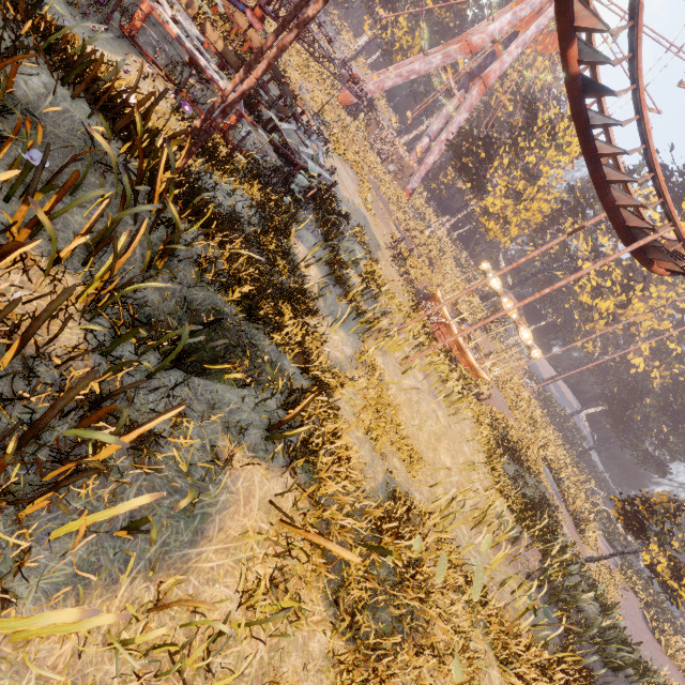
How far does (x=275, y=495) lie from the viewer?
416 cm

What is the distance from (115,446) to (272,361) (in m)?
2.79

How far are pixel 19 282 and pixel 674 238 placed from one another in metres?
19.9

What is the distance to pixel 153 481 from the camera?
352cm

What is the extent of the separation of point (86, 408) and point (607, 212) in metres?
14.1

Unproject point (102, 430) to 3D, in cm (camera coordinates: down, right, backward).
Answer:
(88, -240, -342)

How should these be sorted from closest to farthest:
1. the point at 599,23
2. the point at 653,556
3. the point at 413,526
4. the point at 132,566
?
the point at 132,566
the point at 413,526
the point at 599,23
the point at 653,556

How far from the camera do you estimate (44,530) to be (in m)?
2.73

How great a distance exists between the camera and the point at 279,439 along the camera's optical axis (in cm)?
481

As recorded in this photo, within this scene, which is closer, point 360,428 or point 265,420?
point 265,420

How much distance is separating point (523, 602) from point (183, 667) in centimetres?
1105

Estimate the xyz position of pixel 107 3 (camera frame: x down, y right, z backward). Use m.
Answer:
(-9.12, -6.32, -9.22)

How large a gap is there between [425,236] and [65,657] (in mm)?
47184

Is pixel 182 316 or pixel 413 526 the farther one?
pixel 413 526

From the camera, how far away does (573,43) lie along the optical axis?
8102 mm

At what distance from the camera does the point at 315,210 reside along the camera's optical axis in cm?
1514

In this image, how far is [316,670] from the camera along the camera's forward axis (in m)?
3.99

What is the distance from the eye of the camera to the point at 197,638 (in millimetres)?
3211

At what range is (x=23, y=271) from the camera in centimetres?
341

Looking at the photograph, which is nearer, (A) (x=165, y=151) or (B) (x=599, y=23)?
(A) (x=165, y=151)

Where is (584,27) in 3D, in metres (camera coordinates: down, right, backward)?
(-7.02, 5.40, -7.63)

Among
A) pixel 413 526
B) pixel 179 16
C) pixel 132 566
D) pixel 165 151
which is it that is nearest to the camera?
pixel 132 566

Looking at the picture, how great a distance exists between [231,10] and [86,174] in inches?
718
